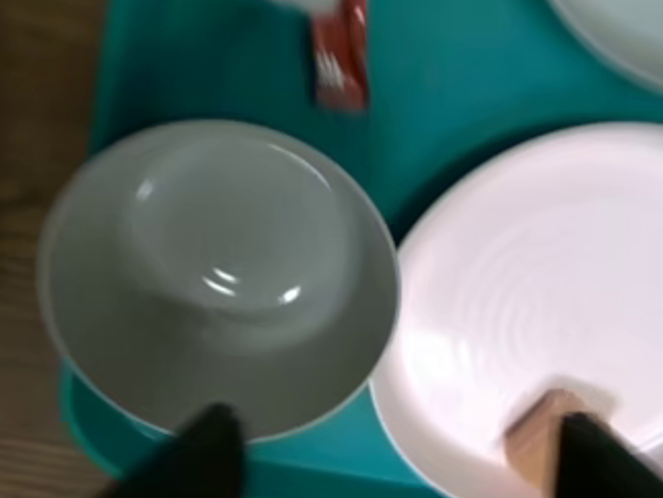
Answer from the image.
If the hand keeps moving straight where it points, how far until the fingertips are level with the white plate at column 608, row 270 (inches)?
=> ~6.8 inches
Which way, and how far, should the hand shift sideways to be centered on the white plate at column 608, row 270 (inches)?
=> right 3.5 inches
